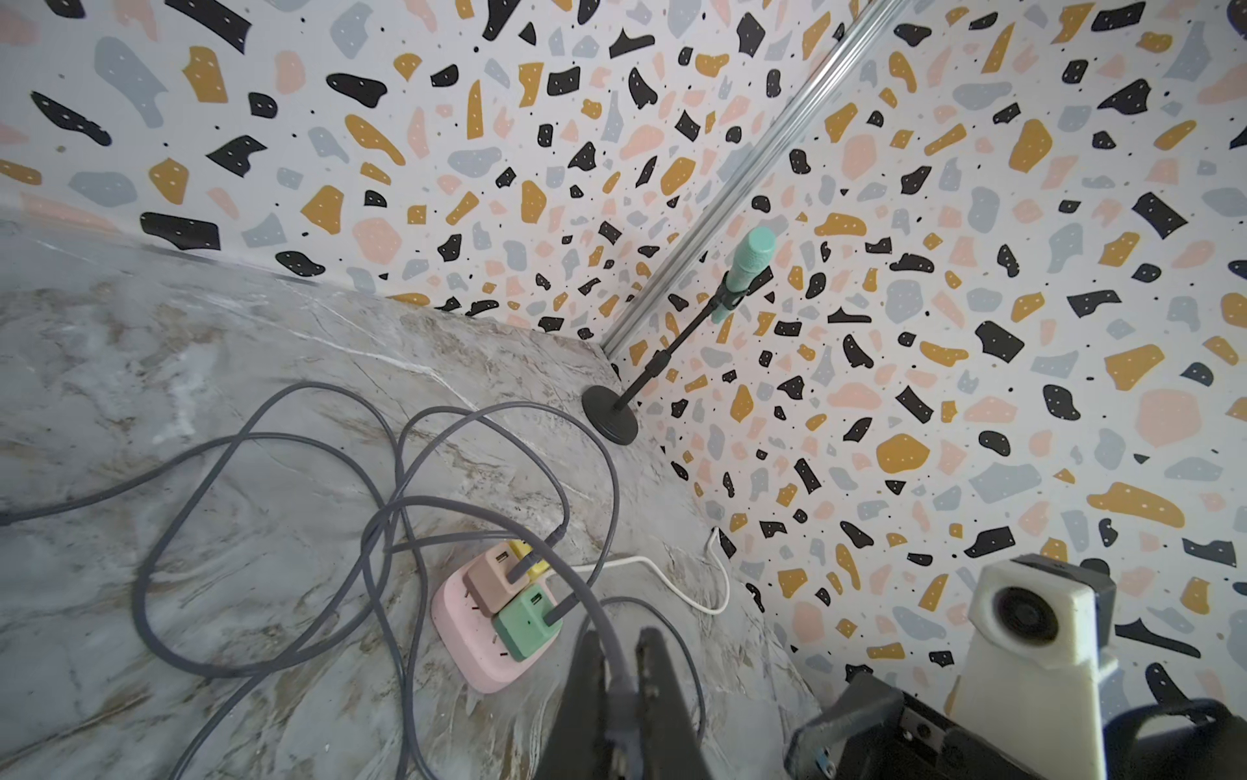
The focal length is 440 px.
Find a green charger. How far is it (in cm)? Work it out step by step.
Pixel: (521, 626)
Opposite edges: (503, 642), (552, 602)
Apparent size = √((552 - 503)² + (642 - 602)²) = 63 px
Actual size ≈ 4.9 cm
Depth = focal length · actual size / apparent size = 440 · 4.9 / 63 = 34.2 cm
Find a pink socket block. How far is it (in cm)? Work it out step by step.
Pixel: (487, 664)
Opposite edges: (441, 586), (520, 673)
Apparent size = √((520 - 441)² + (673 - 586)²) = 118 px
Actual size ≈ 9.2 cm
Depth = focal length · actual size / apparent size = 440 · 9.2 / 118 = 34.3 cm
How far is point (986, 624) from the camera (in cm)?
18.9
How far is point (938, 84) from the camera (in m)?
0.615
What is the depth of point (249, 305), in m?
0.439
